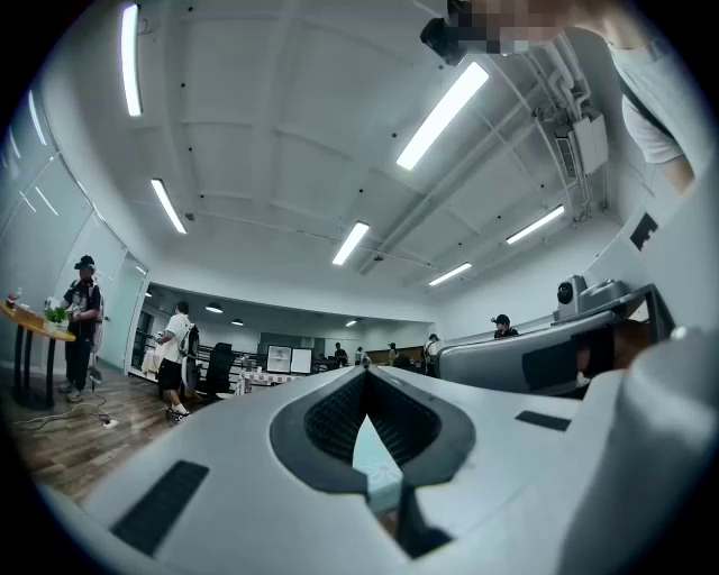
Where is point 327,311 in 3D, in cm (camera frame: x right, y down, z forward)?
(-83.7, 64.3, 398.4)

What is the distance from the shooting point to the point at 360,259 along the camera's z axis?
4453 millimetres

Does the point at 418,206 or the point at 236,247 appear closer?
the point at 418,206

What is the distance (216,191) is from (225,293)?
2.080 m

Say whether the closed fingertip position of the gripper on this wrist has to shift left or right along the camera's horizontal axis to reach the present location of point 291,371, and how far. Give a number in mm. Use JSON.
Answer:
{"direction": "left", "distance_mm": 1156}

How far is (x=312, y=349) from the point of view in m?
2.652

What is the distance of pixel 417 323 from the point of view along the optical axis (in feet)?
18.614

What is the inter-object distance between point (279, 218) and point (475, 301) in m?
5.369

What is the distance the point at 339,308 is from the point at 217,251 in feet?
10.750

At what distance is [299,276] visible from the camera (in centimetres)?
396.3

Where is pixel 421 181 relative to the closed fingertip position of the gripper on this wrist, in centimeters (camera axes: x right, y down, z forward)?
(93.5, -170.3, 226.2)

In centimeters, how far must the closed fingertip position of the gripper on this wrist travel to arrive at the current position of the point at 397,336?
597.0

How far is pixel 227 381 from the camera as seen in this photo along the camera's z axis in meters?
2.038

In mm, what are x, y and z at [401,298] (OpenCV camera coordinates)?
(1209, 411, 5138)

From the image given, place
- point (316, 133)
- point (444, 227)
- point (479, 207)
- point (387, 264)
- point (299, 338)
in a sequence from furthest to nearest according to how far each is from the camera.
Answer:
point (299, 338)
point (387, 264)
point (444, 227)
point (479, 207)
point (316, 133)

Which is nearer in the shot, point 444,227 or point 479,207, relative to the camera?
point 479,207

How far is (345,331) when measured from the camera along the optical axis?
19.481 feet

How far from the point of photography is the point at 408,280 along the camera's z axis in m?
5.148

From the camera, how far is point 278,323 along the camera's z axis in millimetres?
5734

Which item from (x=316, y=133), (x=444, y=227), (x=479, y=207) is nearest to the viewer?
(x=316, y=133)

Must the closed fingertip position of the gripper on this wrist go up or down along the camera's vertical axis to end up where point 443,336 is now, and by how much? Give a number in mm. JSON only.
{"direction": "down", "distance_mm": 1605}

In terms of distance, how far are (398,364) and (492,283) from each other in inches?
130.63

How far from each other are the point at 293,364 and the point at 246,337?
4066 mm

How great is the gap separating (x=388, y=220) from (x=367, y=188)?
0.842 metres

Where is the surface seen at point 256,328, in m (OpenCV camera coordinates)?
(-3.753, 1.554, 5.363)

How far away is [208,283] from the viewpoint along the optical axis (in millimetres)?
2941

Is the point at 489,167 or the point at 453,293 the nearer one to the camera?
the point at 489,167
